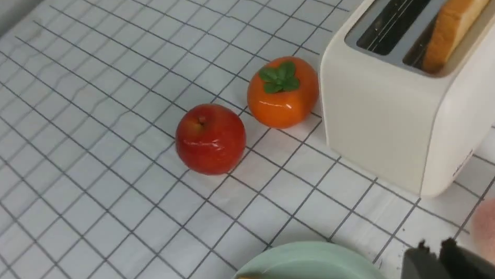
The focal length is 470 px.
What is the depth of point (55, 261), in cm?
55.9
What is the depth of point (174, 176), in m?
0.579
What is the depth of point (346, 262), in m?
0.455
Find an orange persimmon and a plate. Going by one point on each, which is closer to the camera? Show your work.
Orange persimmon: at (283, 89), depth ≈ 53.4 cm
Plate: at (315, 265), depth ≈ 46.7 cm
Compare the depths: 46.7 < 53.4
Closer to the camera: plate
